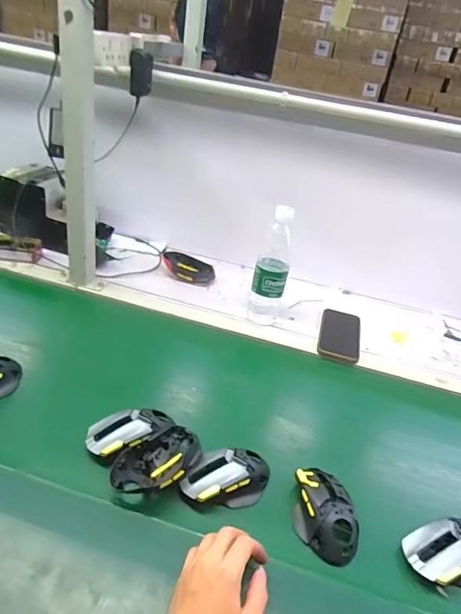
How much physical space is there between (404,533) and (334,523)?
0.309 ft

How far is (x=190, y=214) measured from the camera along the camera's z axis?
1.095 meters

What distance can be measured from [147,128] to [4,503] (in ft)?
2.347

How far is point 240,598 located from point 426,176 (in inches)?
38.36

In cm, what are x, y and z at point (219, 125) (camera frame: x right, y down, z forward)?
(-2.3, -38.9, 98.2)

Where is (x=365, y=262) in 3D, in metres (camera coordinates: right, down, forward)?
(0.344, -0.113, 1.167)

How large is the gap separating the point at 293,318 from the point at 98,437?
47.2 centimetres

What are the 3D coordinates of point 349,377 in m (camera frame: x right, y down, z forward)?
(0.207, 0.122, 0.798)

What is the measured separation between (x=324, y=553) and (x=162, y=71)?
85.6cm

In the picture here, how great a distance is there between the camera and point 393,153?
1056 millimetres

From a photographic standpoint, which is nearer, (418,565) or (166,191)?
(418,565)

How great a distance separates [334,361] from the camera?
0.823 m

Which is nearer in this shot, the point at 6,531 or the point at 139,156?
the point at 6,531

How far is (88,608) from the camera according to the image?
43.9cm

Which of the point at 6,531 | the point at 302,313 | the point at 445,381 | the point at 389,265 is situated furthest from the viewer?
the point at 389,265

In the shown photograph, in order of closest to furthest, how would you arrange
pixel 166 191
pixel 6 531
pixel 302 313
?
1. pixel 6 531
2. pixel 302 313
3. pixel 166 191

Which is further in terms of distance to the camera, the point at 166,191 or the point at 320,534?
the point at 166,191

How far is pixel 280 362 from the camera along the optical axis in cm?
85.7

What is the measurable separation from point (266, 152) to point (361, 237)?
0.320 metres

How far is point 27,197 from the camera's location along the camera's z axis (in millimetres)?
920

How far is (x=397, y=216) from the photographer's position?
1118mm

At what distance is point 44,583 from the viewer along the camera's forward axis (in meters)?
0.449

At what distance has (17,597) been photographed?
1.422 ft
